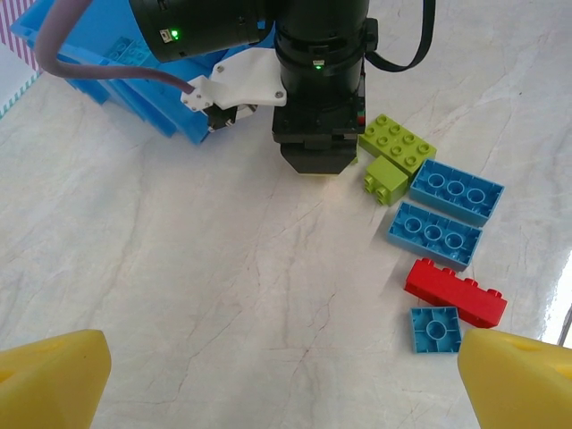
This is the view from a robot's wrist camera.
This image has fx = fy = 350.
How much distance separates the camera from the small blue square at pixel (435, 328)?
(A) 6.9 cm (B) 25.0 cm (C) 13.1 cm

B

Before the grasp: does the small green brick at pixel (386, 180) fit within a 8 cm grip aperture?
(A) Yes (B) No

A

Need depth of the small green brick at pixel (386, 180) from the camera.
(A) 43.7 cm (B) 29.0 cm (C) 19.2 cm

B

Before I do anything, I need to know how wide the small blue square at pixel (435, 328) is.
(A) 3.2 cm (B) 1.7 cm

A

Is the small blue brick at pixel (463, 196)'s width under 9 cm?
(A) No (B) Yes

B

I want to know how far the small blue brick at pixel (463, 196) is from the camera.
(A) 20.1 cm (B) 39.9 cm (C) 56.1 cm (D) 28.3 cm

D

